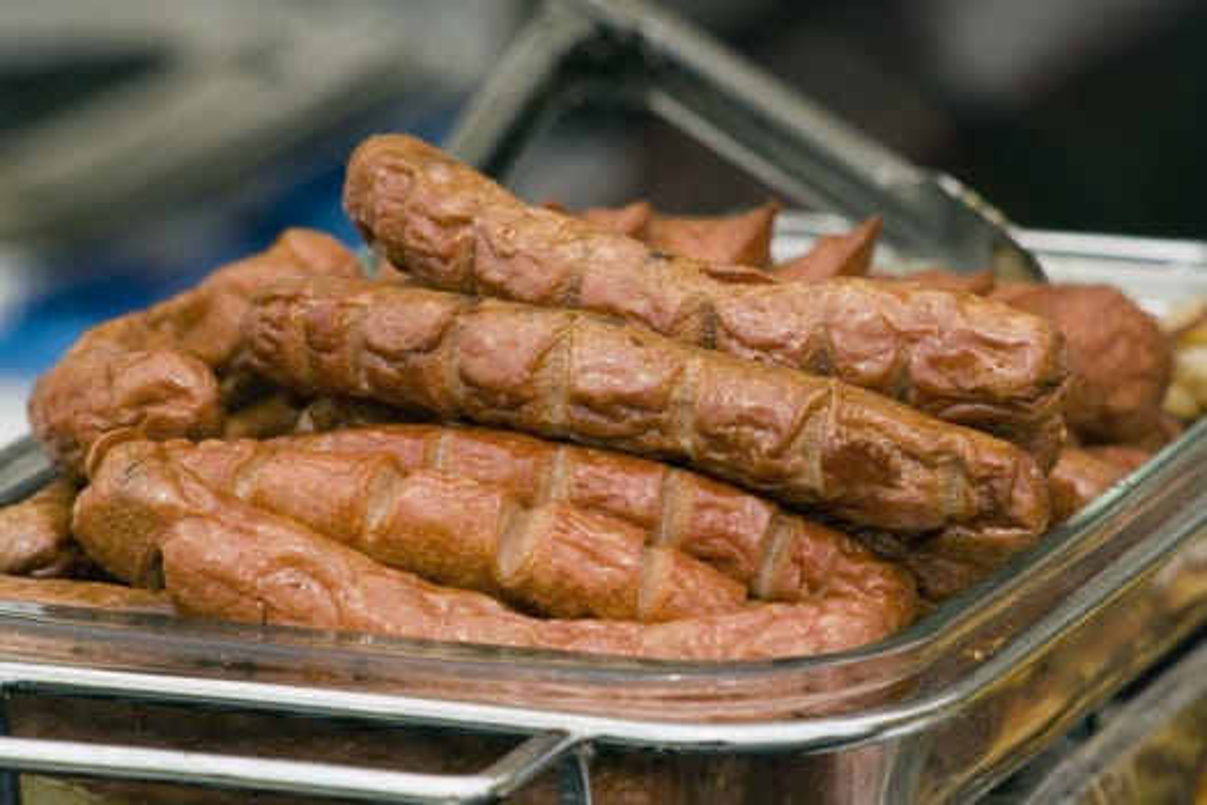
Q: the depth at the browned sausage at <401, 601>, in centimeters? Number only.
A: 53.9
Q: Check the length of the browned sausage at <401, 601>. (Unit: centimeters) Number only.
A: 15.5
